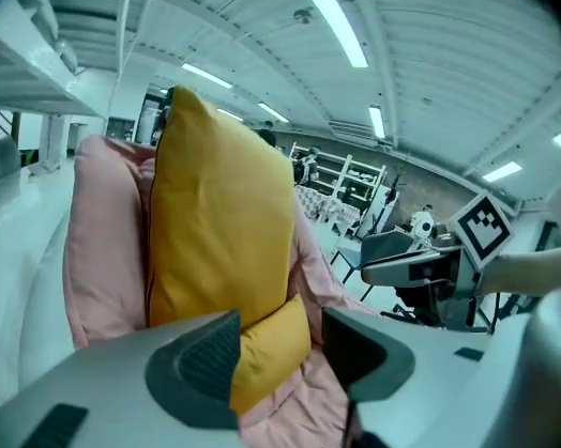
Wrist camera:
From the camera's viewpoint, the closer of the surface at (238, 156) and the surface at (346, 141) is the surface at (238, 156).
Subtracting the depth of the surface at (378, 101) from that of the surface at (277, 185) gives -206.2cm.
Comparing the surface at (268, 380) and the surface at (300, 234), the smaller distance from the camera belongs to the surface at (268, 380).
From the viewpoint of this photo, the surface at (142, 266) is 21.7cm away.
